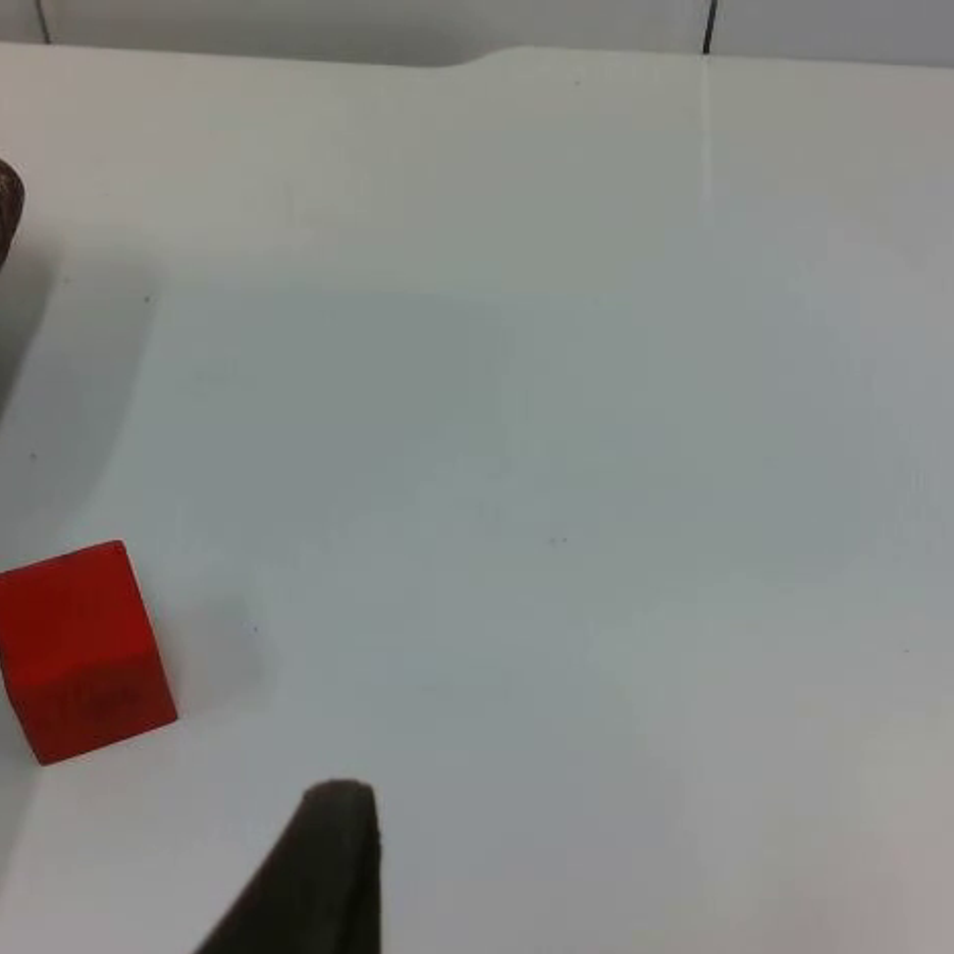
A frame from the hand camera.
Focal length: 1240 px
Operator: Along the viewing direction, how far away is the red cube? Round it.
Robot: Close to 16 inches.
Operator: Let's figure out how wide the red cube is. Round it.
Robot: Something like 2 inches.
